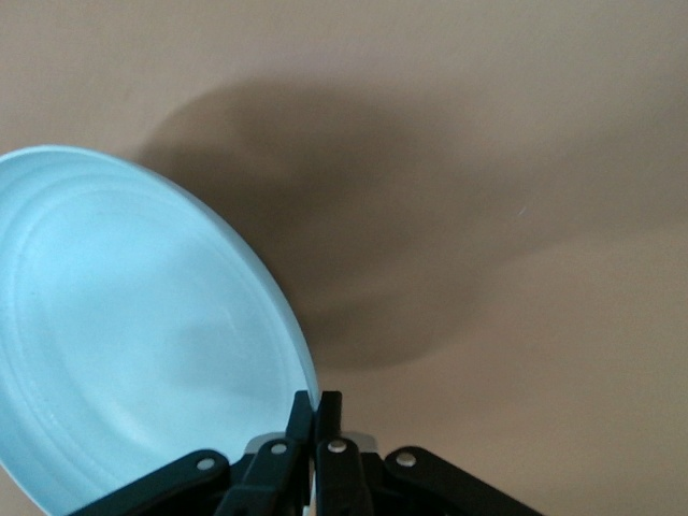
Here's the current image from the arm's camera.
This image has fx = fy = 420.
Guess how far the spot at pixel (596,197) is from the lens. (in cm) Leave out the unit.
19.9
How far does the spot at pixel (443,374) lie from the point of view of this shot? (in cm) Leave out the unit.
25.7
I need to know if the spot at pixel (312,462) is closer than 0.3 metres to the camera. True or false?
true
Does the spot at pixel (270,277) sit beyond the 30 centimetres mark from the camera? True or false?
false
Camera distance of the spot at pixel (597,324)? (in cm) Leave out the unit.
22.6
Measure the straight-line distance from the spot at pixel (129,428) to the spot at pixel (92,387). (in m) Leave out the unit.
0.028
